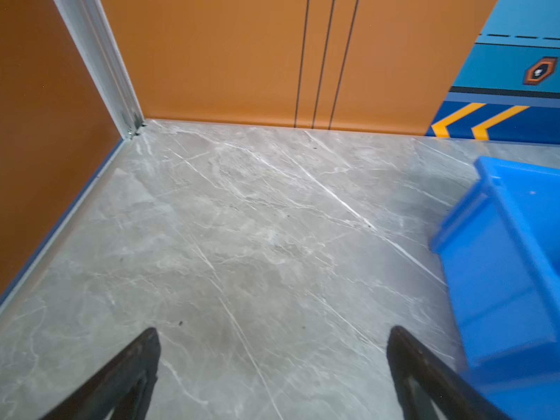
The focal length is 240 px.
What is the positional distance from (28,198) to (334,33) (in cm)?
49.7

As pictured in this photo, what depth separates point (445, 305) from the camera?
0.860 ft

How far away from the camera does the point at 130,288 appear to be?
0.256 m

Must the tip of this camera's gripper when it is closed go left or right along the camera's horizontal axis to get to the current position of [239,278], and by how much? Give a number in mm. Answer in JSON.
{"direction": "left", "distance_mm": 45}

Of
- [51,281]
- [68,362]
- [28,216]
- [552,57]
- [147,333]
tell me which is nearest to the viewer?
[147,333]

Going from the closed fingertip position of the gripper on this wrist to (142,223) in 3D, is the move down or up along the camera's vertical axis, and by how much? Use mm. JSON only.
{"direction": "up", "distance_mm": 33}

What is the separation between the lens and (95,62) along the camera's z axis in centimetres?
39.8

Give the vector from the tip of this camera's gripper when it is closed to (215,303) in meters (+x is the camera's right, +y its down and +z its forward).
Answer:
(-0.067, 0.043, 0.156)

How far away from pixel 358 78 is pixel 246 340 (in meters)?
0.437

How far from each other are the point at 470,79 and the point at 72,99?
2.222 feet

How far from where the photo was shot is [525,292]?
17.5 centimetres

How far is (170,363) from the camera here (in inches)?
8.54

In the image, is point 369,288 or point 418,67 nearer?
point 369,288

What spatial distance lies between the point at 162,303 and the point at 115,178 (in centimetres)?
21.5

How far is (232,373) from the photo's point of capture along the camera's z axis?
0.705ft

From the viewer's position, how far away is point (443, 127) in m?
0.494

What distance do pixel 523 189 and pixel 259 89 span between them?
0.408m

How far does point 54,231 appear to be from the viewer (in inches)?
12.90

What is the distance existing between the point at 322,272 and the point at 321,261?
0.013m

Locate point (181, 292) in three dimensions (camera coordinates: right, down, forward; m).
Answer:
(-0.108, 0.083, 0.257)

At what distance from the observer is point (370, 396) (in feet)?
0.688

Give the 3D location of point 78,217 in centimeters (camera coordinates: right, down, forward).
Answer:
(-26.7, 1.0, 30.9)

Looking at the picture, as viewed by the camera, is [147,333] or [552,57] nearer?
[147,333]

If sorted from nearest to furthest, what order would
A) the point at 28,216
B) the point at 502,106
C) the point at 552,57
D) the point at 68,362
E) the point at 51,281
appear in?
the point at 68,362
the point at 51,281
the point at 28,216
the point at 552,57
the point at 502,106

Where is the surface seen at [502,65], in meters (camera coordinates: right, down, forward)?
(0.386, -0.234, 0.409)

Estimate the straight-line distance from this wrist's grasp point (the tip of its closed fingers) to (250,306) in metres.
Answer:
0.166

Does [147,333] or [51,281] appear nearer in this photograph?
[147,333]
